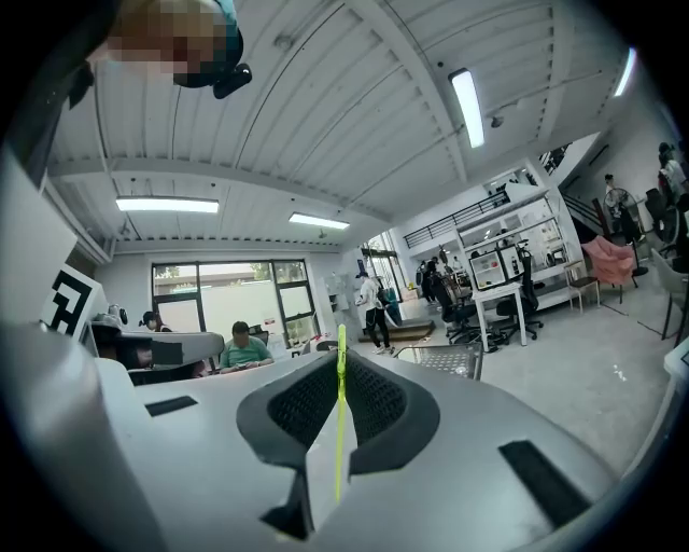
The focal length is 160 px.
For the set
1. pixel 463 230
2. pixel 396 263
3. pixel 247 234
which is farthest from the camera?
pixel 396 263

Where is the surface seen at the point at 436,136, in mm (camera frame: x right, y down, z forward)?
(1216, -1815, 1613)

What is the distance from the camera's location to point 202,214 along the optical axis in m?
1.844

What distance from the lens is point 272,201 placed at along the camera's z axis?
218.7 cm

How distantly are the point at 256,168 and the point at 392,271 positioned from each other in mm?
5763

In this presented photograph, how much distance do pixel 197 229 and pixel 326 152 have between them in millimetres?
2363

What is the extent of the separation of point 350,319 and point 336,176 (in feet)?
10.293

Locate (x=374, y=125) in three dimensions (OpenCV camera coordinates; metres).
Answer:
(0.313, -1.593, 1.391)

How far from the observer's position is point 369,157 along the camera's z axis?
1.878 metres

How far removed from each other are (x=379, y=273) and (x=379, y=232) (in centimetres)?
226.3

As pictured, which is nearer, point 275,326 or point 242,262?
point 275,326

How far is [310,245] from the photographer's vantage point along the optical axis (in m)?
4.198

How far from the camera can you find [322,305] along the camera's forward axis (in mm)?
3896

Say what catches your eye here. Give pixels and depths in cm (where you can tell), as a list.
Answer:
- thin yellow-green star stick (341, 422)
- table (440, 361): 88.5 cm

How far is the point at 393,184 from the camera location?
2590 mm

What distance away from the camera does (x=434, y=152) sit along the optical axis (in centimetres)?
191.8

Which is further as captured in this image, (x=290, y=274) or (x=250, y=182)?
(x=290, y=274)

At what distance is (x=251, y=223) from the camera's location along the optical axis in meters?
2.558
